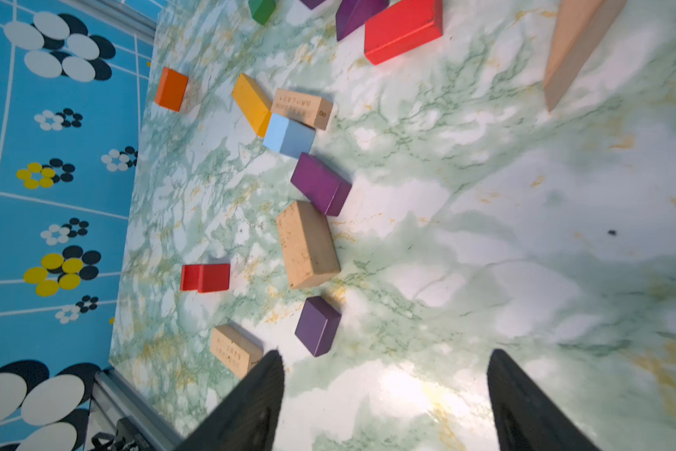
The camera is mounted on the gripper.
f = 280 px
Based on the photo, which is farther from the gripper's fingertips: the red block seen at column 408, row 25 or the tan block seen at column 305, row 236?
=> The red block
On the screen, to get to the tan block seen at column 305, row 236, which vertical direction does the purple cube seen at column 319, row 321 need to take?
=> Up
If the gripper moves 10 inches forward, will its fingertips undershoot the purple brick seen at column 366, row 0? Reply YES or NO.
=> NO
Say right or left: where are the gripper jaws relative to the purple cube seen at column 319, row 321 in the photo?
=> Right
